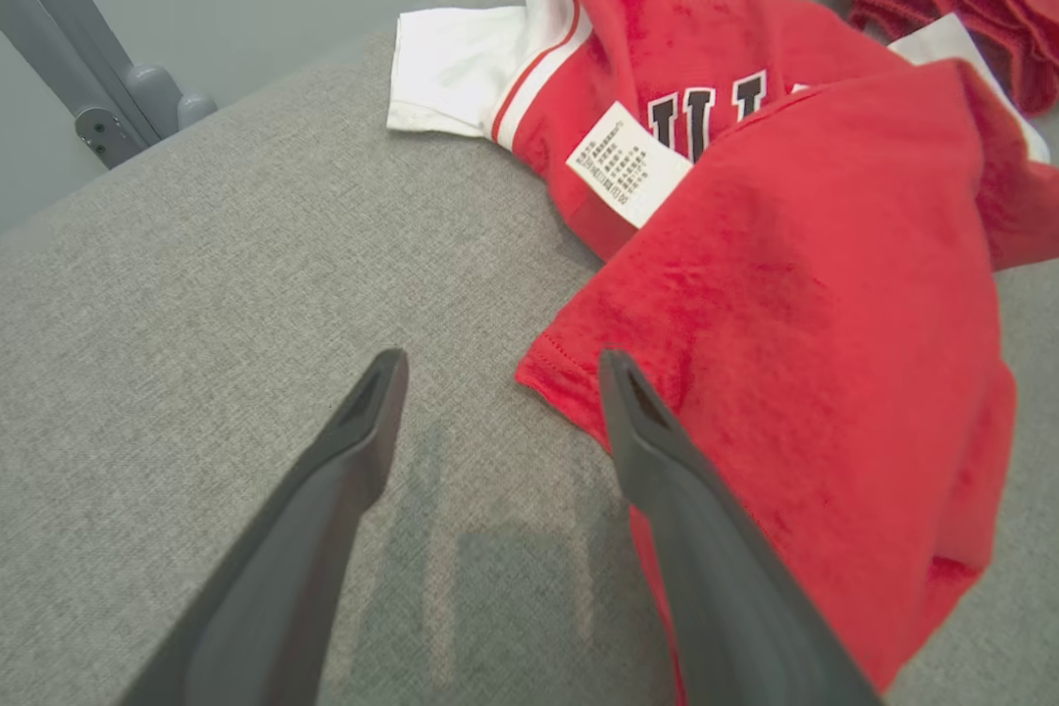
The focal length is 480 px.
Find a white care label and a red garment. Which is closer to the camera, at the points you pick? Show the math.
White care label: at (621, 160), depth ≈ 14.8 cm
Red garment: at (795, 300), depth ≈ 11.6 cm
Comparison: 11.6 < 14.8
Closer to the camera: red garment
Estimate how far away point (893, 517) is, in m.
0.092
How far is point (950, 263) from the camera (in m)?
0.113
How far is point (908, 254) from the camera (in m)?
0.113
